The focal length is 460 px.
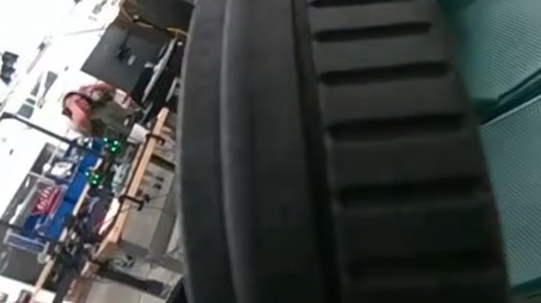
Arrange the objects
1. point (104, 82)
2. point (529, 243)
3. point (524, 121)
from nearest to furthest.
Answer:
point (529, 243) < point (524, 121) < point (104, 82)

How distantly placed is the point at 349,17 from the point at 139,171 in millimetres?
3456

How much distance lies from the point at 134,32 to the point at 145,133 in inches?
42.28

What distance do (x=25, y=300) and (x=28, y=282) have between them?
0.14 meters

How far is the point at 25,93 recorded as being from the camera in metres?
3.93

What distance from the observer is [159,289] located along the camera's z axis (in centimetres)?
362.6

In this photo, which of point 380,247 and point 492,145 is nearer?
point 380,247

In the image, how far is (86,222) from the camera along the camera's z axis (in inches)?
137.70

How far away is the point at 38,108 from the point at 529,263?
4.28 meters

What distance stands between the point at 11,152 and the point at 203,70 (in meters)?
4.25

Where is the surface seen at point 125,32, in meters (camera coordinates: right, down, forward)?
(-1.269, -1.047, 4.168)

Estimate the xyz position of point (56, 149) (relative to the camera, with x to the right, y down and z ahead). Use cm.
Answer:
(-176.3, -1.4, 391.0)

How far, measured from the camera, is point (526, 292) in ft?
0.57

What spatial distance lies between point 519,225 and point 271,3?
167mm

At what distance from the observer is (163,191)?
11.827 ft

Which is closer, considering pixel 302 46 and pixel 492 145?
pixel 302 46

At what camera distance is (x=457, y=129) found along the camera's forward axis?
0.167 ft

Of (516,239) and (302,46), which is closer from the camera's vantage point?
(302,46)

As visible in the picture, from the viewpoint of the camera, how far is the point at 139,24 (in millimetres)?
4237

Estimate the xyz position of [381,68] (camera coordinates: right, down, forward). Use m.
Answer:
(0.014, -0.011, 0.057)

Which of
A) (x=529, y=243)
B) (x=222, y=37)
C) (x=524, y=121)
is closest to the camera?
(x=222, y=37)

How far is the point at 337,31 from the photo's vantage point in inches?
2.43

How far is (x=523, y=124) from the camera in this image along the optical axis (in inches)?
7.87
